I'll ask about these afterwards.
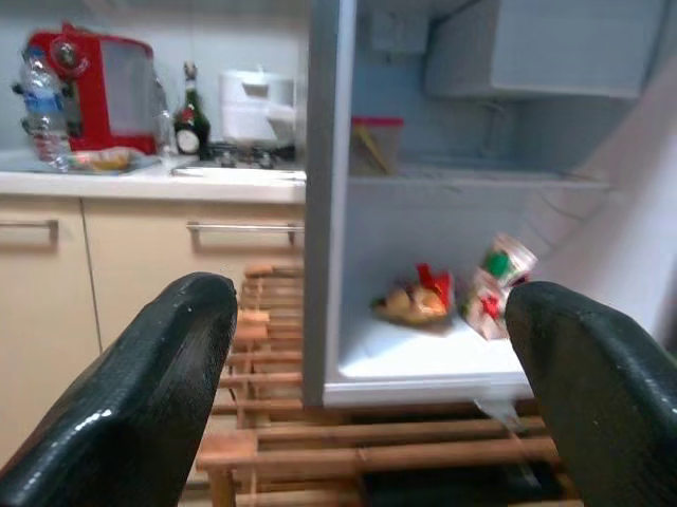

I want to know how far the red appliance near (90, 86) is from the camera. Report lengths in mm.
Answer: 947 millimeters
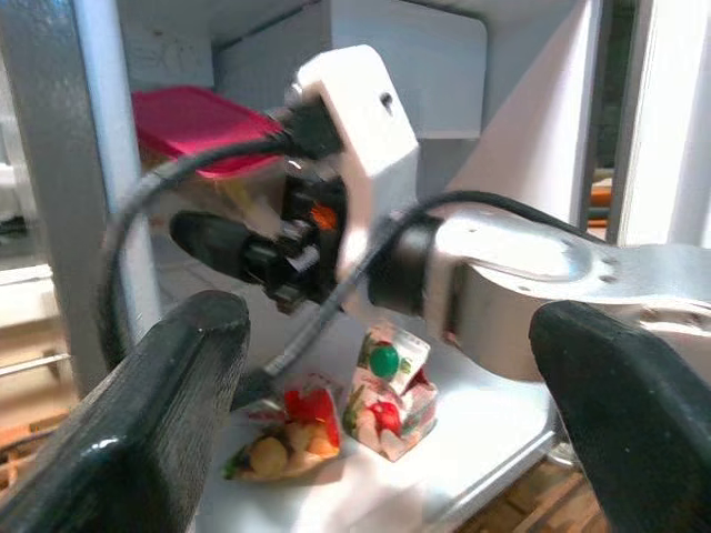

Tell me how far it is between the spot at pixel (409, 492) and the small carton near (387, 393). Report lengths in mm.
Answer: 81 millimeters
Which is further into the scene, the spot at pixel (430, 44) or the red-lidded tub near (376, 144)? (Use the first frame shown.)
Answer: the spot at pixel (430, 44)
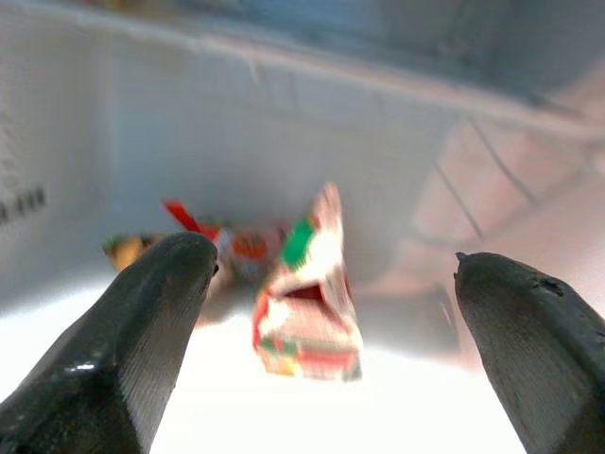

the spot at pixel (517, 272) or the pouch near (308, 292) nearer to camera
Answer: the spot at pixel (517, 272)
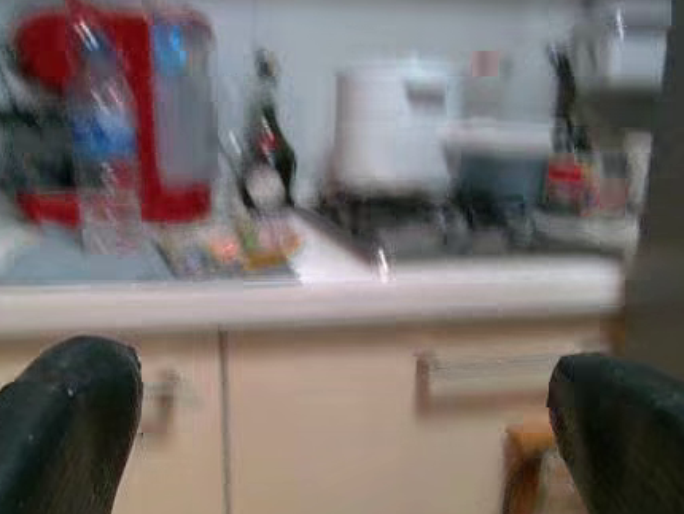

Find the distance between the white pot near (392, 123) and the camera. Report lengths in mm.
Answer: 879 millimeters
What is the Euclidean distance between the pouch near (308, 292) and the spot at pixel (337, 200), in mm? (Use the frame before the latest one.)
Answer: 60 millimeters
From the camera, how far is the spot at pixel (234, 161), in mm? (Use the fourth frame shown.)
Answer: 987 millimeters
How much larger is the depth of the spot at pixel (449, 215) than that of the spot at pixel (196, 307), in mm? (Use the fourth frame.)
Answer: 313 millimeters
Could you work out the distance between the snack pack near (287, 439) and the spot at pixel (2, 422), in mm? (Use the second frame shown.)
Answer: 393 millimeters
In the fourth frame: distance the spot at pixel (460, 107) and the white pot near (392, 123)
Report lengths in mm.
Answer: 105 millimeters
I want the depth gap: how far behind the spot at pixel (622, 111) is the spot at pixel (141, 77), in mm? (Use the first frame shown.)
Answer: 532 millimeters
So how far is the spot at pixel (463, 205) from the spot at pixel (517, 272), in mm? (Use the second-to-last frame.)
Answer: 232 millimeters
